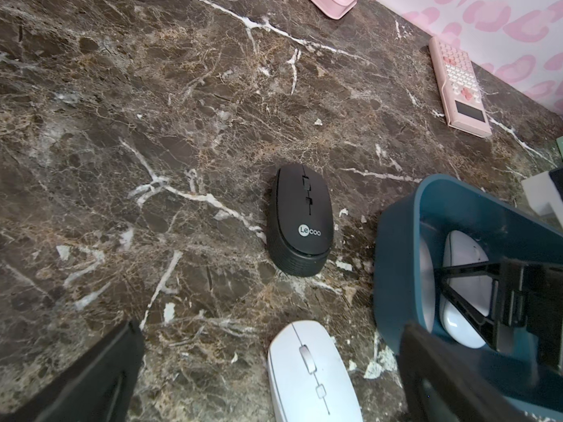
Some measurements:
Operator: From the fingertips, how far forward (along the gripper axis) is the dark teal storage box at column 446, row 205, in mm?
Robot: Approximately 179 mm
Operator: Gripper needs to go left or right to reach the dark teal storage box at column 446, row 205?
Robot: Right
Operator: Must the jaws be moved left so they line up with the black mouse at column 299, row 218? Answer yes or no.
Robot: No
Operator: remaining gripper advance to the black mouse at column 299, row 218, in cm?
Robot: Approximately 13 cm
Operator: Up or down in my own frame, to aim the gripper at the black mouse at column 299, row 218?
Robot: Down
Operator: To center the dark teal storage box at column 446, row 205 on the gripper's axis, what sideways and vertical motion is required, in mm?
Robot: Right 187 mm, then down 60 mm
